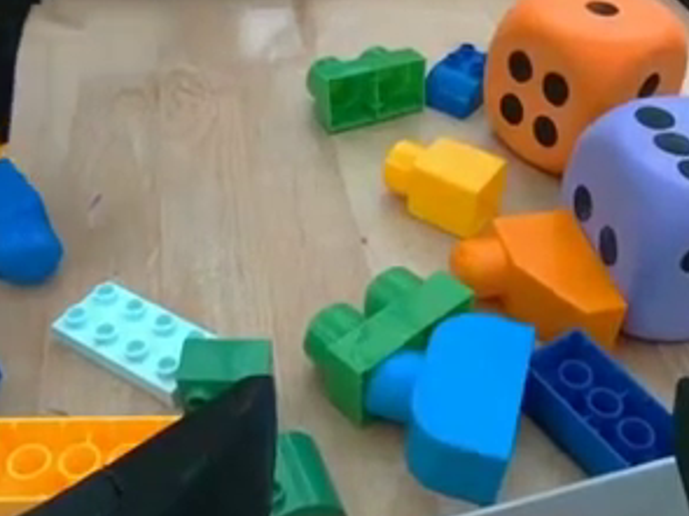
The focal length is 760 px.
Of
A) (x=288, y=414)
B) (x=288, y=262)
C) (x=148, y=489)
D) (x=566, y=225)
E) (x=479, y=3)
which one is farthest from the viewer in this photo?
(x=479, y=3)

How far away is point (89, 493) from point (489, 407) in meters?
0.202

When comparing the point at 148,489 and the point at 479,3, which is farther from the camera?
the point at 479,3

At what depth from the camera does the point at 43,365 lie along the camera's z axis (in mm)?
310

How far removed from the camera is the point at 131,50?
49.7 cm

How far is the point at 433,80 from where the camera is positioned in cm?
44.9

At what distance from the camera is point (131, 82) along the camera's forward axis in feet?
1.537

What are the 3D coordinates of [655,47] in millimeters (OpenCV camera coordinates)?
(153, -103, 360)

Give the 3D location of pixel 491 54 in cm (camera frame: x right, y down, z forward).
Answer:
(8.0, -10.9, 40.3)

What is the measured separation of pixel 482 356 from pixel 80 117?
284 mm

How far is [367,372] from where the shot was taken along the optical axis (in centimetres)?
27.1

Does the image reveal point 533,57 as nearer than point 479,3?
Yes

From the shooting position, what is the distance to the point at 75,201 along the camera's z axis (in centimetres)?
38.6

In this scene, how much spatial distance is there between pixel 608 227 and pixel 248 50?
28.7 centimetres

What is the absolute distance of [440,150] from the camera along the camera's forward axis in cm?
36.9

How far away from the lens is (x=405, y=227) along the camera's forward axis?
374 mm

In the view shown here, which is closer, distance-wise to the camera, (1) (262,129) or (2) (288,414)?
(2) (288,414)

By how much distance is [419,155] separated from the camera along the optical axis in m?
0.372

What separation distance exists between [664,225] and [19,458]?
0.792 feet

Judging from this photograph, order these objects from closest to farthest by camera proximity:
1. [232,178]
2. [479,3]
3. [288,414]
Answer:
[288,414]
[232,178]
[479,3]

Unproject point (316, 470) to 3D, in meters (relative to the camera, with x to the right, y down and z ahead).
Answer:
(-0.009, 0.073, 0.257)

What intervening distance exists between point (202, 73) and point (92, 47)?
7.8 cm

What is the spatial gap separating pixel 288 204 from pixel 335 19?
0.669ft
